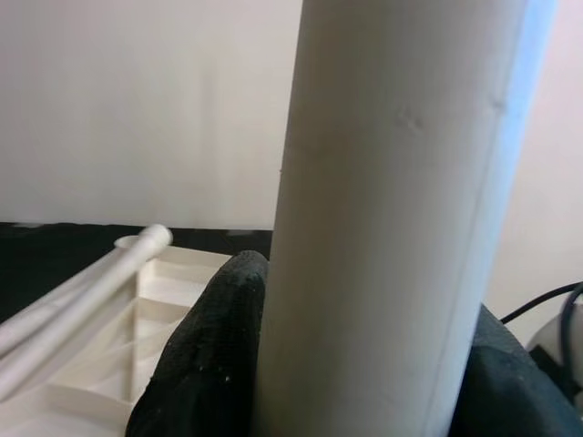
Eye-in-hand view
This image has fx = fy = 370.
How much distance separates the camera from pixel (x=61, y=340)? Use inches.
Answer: 17.5 inches
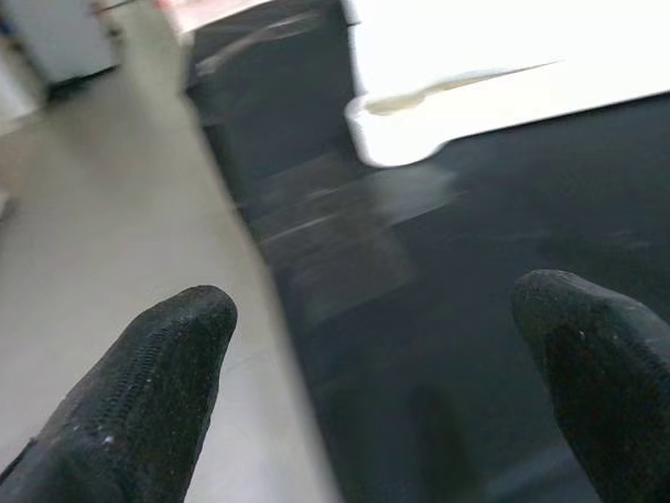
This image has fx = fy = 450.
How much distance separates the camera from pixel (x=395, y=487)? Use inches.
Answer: 6.8 inches
